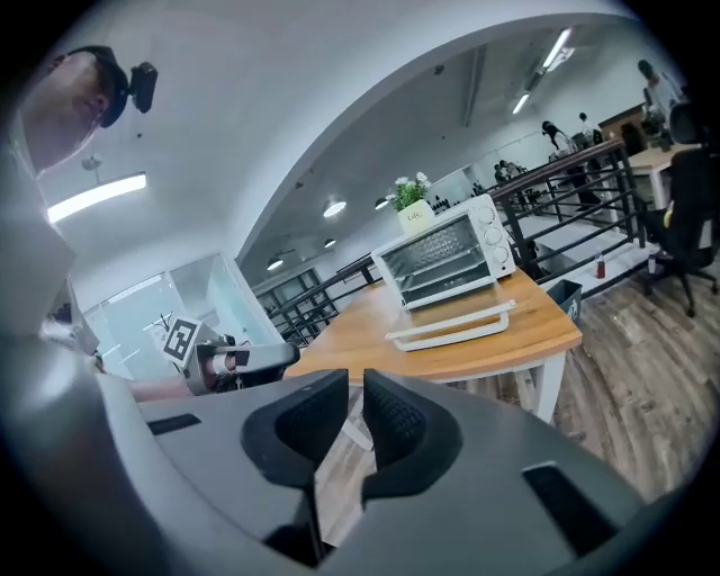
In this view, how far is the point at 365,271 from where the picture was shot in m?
1.65

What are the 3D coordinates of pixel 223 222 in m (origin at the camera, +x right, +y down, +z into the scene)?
(-2.539, -1.193, 2.617)

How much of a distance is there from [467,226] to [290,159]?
1.95 metres

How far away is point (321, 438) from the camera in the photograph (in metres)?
0.07

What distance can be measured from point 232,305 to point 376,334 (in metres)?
3.28

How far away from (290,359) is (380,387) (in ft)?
0.43

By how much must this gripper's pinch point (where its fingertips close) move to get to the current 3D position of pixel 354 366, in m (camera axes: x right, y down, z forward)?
(-0.001, 0.206, 0.404)

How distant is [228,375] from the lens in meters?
0.17

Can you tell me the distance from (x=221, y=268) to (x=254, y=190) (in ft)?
5.13

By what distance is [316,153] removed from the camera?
1.53 meters

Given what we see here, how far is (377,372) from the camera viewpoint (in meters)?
0.10

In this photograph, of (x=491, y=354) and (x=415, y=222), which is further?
(x=415, y=222)

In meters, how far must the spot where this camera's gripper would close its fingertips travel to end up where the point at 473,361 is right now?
0.33

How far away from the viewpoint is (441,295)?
55.8cm

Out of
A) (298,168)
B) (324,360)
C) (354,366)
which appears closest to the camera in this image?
(354,366)

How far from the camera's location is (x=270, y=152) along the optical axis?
64.27 inches

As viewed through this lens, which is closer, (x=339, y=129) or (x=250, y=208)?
(x=339, y=129)

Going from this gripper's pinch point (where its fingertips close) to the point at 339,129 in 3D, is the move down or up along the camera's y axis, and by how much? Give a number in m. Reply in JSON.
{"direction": "up", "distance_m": 1.593}

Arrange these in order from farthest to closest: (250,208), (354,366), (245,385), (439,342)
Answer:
(250,208)
(354,366)
(439,342)
(245,385)

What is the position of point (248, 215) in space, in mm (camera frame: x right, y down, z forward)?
(-1684, -1075, 2246)

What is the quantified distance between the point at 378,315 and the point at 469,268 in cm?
44.6

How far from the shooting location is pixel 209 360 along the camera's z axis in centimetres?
16.3

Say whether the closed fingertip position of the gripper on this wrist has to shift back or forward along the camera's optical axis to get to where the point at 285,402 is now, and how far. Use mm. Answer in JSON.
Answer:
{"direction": "back", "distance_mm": 46}

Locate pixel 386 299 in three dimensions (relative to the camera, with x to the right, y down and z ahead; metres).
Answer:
(0.162, 0.082, 0.937)

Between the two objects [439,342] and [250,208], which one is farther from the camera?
[250,208]

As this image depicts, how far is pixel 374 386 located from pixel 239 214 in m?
3.23

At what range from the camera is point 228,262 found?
8.439 feet
